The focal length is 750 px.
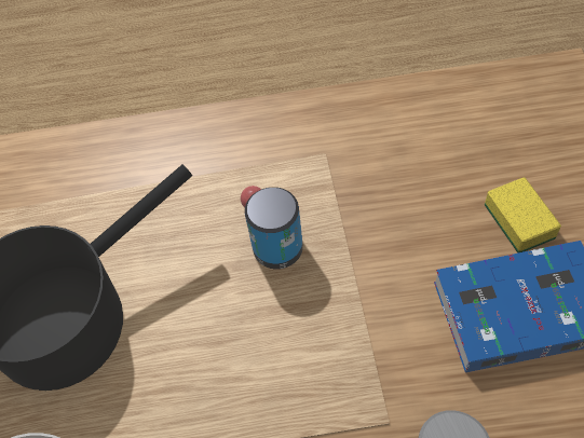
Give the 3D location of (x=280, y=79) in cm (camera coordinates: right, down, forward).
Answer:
(-3.8, -43.7, 233.4)

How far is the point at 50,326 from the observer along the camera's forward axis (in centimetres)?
105.2

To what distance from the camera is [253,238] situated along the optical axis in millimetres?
1032

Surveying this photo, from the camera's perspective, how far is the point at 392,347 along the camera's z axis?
101.1 cm

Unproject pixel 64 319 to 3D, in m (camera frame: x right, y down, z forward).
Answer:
(-0.329, 0.146, 1.056)

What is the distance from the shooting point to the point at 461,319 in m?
0.988

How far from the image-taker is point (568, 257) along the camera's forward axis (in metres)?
1.026

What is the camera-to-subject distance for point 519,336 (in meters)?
0.971

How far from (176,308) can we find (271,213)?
0.660 feet

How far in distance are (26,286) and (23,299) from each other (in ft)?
0.070

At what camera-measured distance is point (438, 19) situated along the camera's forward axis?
7.934 ft

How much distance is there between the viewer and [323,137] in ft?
3.963

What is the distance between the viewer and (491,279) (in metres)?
1.015

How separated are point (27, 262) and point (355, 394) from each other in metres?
0.505

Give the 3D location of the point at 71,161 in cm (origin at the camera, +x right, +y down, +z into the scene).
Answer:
(-36.6, -9.6, 121.9)

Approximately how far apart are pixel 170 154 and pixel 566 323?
64.1 centimetres
